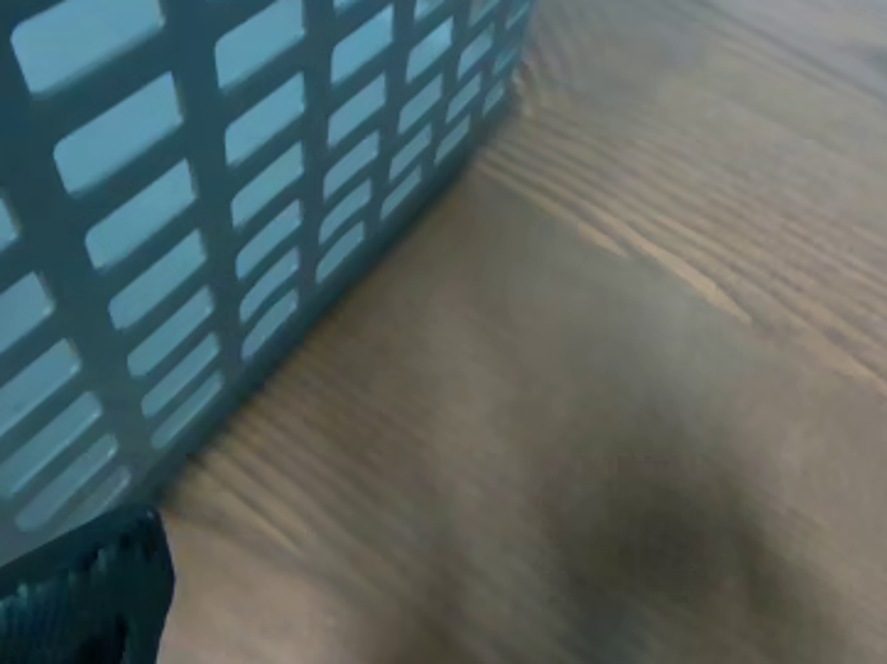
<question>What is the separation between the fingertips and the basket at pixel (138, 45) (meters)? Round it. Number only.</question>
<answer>0.10</answer>
